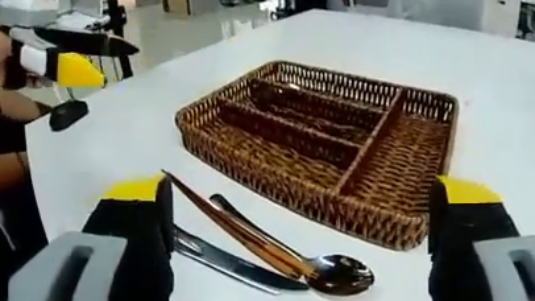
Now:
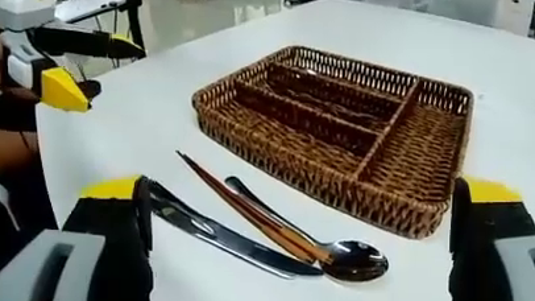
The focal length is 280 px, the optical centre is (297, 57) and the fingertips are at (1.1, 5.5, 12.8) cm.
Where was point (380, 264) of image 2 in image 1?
[366, 278]
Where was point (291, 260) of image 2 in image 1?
[277, 276]
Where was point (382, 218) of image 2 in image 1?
[367, 231]
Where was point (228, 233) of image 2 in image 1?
[214, 250]
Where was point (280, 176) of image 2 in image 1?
[263, 192]
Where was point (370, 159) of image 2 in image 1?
[353, 172]
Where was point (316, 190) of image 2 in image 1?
[300, 205]
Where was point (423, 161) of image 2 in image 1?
[408, 172]
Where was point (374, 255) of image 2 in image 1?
[359, 269]
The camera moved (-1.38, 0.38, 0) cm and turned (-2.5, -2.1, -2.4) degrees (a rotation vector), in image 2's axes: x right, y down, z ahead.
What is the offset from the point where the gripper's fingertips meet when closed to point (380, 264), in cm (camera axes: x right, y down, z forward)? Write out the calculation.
Match in image 1: (366, 278)
Lens distortion: too large to triangulate
Depth ≈ 17.4 cm
Right of the camera ≈ 6.7 cm
Down from the camera ≈ 16.8 cm
Offset = (right, down, depth) - fingertips = (6.7, 16.8, 17.4) - (1.1, 5.5, 12.8) = (5.6, 11.3, 4.6) cm
Between the fingers? no
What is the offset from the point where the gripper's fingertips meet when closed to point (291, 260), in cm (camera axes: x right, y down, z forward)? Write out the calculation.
Match in image 1: (277, 276)
Lens distortion: too large to triangulate
Depth ≈ 20.1 cm
Right of the camera ≈ -0.5 cm
Down from the camera ≈ 18.1 cm
Offset = (right, down, depth) - fingertips = (-0.5, 18.1, 20.1) - (1.1, 5.5, 12.8) = (-1.6, 12.6, 7.3) cm
Between the fingers? no
